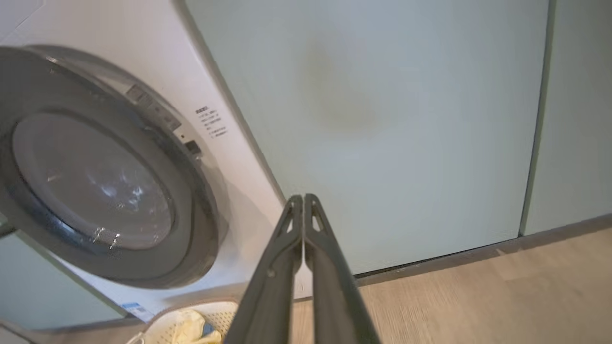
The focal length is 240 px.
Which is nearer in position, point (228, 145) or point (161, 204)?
point (228, 145)

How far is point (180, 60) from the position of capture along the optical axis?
296 mm

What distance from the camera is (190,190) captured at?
34.4cm

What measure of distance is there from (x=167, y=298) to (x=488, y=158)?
0.784m

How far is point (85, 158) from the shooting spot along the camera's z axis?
39.6 centimetres

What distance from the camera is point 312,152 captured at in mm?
367

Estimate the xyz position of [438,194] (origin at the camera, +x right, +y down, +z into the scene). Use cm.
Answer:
(23.9, 4.2, 41.2)

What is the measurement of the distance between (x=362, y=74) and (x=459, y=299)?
51.3 cm

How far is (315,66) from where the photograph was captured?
302mm

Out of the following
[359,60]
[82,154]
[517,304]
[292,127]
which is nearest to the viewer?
[359,60]

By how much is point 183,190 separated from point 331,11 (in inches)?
12.35

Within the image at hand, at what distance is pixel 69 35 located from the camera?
11.01 inches

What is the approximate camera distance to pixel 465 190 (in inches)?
16.03

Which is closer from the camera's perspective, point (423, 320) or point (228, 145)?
point (228, 145)

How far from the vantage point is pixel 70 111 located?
317 millimetres

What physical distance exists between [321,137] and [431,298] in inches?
17.74

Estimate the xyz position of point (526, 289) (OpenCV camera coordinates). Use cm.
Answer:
(45.8, 24.4, 45.4)

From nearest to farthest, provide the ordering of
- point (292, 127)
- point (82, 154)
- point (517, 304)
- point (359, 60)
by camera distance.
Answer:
point (359, 60), point (292, 127), point (82, 154), point (517, 304)

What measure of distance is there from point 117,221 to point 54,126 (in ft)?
0.711

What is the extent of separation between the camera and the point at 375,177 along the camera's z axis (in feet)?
1.284

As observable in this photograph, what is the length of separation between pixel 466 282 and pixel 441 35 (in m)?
0.515

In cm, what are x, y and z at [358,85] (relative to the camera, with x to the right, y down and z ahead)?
(7.4, -11.6, 31.5)

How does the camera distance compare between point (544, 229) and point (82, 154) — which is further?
point (544, 229)
